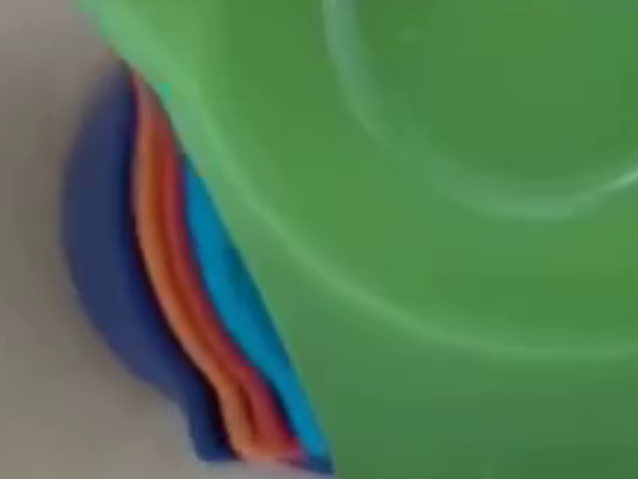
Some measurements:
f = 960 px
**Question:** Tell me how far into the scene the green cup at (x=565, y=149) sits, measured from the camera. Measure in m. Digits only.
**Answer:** 0.078

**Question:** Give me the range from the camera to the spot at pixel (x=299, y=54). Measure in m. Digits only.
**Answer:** 0.079

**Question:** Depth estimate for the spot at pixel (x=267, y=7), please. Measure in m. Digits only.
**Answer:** 0.078

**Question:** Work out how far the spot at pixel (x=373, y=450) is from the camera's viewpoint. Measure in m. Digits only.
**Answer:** 0.078

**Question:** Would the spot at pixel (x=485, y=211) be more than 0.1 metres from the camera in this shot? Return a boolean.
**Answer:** False

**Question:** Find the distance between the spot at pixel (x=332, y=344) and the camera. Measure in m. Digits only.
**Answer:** 0.076

